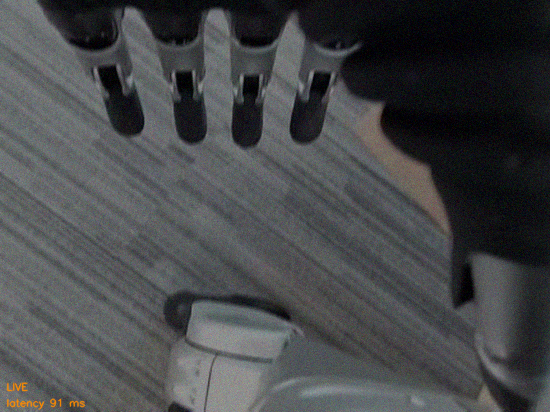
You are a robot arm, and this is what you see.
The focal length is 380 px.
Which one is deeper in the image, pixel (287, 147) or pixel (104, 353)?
Pixel (287, 147)

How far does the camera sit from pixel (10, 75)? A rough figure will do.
56 cm

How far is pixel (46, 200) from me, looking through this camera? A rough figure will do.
55 cm

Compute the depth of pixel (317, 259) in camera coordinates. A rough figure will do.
63 cm

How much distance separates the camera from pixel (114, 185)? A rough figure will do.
58 cm

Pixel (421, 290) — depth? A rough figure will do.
67 cm

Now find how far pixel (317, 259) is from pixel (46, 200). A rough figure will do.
43 cm

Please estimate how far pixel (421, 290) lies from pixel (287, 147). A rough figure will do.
33 cm

